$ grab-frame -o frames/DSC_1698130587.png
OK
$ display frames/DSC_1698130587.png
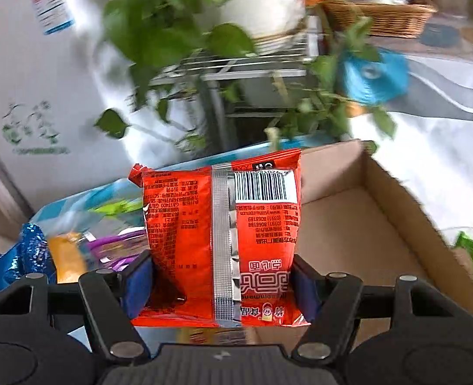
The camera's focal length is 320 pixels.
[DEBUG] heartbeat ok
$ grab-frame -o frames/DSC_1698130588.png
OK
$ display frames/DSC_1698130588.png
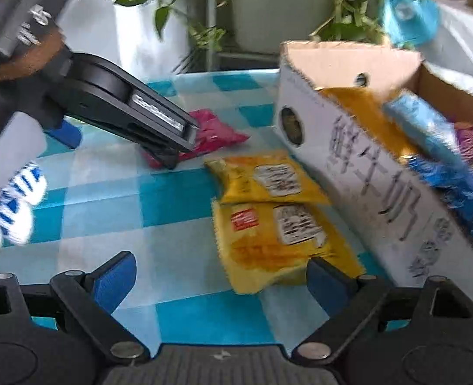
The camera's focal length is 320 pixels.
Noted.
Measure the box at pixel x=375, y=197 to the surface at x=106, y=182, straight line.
About 19.2 cm

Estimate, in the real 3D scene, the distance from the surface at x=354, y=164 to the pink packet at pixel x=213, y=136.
About 12.5 cm

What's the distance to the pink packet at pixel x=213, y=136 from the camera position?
About 27.1 cm

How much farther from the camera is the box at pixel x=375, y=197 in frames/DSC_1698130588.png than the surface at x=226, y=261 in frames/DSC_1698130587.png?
5.6 cm

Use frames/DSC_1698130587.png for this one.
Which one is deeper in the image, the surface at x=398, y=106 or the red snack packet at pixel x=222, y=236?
The surface at x=398, y=106

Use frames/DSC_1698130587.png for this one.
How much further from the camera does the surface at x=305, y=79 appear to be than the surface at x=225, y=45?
About 8.9 cm

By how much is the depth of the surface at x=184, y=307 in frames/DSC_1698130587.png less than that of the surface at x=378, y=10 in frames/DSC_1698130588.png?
26.4 cm

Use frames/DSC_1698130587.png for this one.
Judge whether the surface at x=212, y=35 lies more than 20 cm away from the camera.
Yes

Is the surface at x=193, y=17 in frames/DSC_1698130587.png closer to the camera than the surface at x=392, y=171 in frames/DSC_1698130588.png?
No

